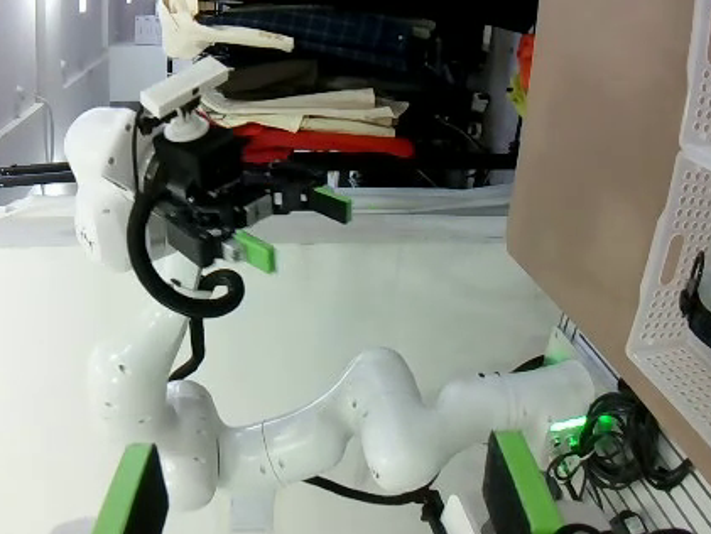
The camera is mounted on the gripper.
> What's the distance from my viewpoint to the spot at pixel (x=602, y=372)? I need it in centimetres.
94 centimeters
> What's the distance from my viewpoint to the spot at pixel (x=26, y=90)? I need it in centimetres.
342 centimeters
> What's the distance from my viewpoint to the spot at pixel (x=527, y=352)? I need it in centimetres.
226 centimeters
> What's the distance from my viewpoint to the spot at pixel (x=330, y=146)? I need it in centimetres.
197 centimeters
